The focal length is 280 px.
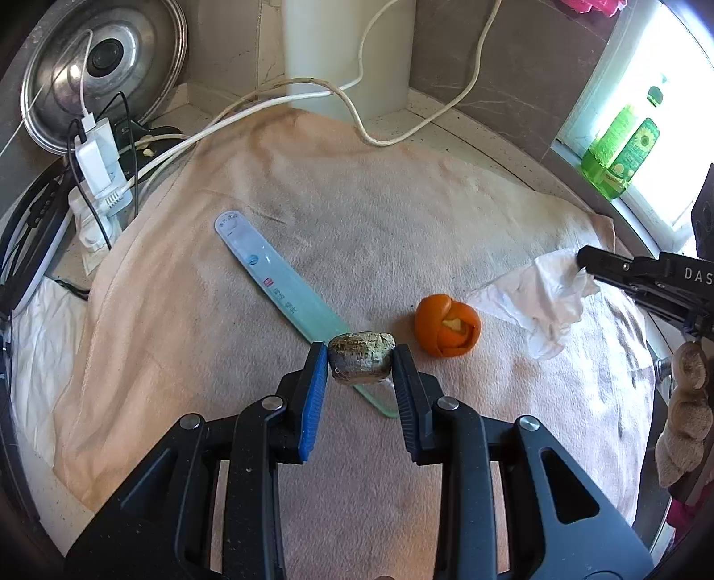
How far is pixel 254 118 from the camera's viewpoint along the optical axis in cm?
28.3

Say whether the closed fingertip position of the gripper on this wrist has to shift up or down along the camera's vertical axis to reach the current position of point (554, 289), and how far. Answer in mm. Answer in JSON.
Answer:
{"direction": "up", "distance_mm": 31}

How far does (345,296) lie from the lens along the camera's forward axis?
0.688 ft

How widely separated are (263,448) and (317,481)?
0.12 metres

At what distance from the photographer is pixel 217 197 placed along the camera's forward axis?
23.3cm

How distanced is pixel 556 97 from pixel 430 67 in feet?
0.74

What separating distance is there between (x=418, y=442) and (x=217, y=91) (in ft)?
1.60

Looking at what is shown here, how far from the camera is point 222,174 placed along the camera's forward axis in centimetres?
24.9

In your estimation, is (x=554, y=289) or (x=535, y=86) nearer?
(x=554, y=289)

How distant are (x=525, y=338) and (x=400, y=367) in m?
0.18

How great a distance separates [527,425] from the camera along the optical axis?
2.38 inches

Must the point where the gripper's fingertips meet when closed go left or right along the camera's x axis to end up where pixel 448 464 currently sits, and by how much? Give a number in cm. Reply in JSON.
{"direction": "right", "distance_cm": 2.3}

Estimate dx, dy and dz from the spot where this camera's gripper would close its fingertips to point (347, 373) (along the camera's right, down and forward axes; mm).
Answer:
(-4, 3, -20)

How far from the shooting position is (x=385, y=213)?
26.4cm

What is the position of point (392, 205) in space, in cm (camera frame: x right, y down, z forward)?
(3.5, -7.9, 27.2)

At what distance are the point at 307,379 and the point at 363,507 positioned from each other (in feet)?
0.39

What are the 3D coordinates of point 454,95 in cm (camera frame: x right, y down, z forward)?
(17.1, -33.4, 38.7)

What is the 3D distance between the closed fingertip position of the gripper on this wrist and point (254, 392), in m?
0.08

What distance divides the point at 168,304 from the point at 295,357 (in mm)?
108

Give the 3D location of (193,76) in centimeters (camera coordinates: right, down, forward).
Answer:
(-29.0, -36.4, 31.5)

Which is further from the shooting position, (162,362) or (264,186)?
(264,186)

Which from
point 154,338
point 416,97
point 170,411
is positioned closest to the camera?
point 170,411

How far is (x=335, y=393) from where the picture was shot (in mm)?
170

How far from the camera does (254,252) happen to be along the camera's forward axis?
8.28 inches

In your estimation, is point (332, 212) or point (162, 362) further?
point (332, 212)

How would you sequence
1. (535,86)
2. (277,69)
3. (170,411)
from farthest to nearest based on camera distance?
(535,86)
(277,69)
(170,411)

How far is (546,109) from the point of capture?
298 millimetres
